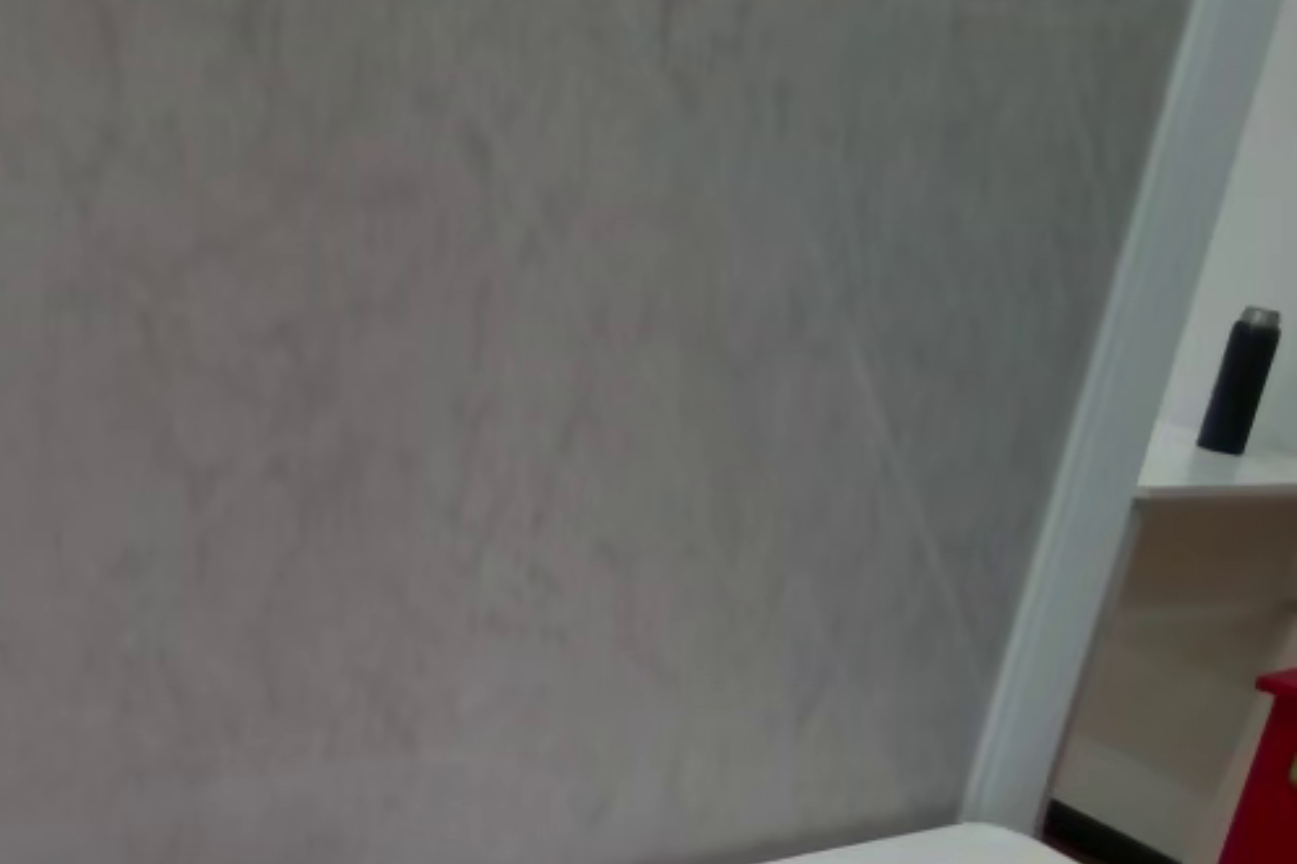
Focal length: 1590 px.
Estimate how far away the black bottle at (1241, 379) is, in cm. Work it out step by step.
Actual span ≈ 13.4 cm
Endpoints: (1219, 451), (1263, 309)
Apparent span = √((1263 - 1219)² + (451 - 309)²) = 149 px
Distance = focal length · actual span / apparent span = 1590 · 13.4 / 149 = 143.0 cm
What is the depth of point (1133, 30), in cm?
67.7
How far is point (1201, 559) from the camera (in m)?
1.610
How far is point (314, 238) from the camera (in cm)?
50.4
